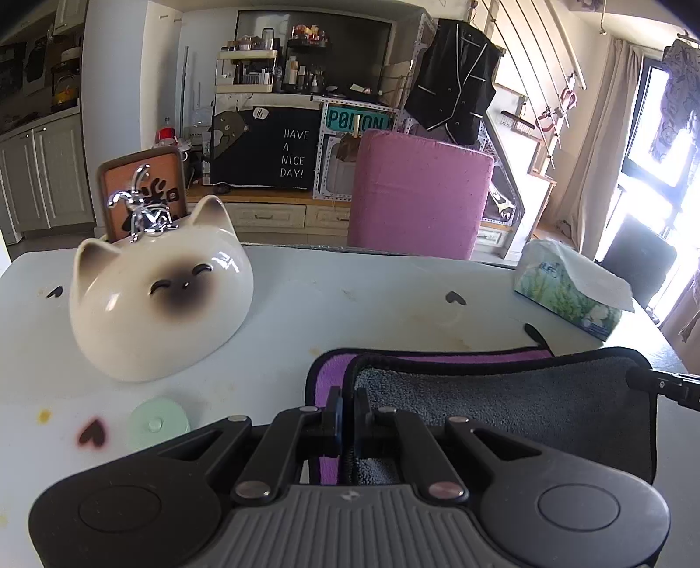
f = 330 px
[request] Tell me the distance from the viewpoint to the spot at pixel 275,363. Give it in feet.
[reply] 0.9
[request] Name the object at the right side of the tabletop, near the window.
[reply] a pack of tissues
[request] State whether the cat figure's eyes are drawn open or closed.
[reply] closed
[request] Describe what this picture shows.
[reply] A black gripper reaches over a white table holding a cat-shaped ornament, a tissue pack and grey and purple cloths, with a pink chair, shelves and a staircase in the room behind.
[request] Which is closer: the chrome faucet ornament at 140,206, the white table at 350,297?
[reply] chrome faucet ornament
